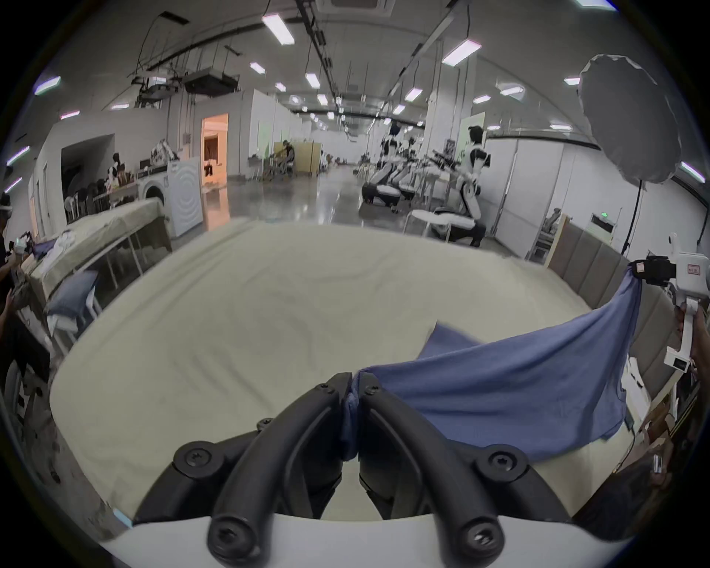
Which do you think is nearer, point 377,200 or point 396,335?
point 396,335

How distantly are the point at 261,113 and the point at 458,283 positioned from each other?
26.132 ft

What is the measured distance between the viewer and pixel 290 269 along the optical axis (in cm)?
59.0

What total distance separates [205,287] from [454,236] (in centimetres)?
259.5

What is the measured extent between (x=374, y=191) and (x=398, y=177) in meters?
1.535

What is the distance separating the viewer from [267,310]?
435 millimetres

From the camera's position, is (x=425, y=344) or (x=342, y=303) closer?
(x=425, y=344)

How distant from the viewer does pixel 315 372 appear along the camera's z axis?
325 millimetres

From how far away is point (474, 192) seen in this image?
87.52 inches

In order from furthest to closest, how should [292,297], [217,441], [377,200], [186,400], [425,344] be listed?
[377,200] > [292,297] > [425,344] > [186,400] > [217,441]

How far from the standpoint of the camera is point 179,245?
5.345ft

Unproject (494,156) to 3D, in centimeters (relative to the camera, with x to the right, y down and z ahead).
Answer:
(256.0, -236.0, 281.9)

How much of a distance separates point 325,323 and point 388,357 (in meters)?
0.146

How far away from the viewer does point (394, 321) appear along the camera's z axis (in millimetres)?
456

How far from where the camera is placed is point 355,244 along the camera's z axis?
801mm

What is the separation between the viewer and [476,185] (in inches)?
86.12

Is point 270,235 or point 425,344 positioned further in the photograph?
point 270,235

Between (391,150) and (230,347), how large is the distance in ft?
12.593

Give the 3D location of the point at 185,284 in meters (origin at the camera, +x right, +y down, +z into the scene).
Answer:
(-0.469, -0.001, 0.457)

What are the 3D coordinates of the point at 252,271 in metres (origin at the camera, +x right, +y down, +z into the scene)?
(-0.296, -0.039, 0.554)

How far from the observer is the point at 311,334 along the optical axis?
39.6 centimetres

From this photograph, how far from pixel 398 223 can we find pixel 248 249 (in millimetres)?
2693

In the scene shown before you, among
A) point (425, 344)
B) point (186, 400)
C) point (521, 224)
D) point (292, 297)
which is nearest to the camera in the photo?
point (186, 400)
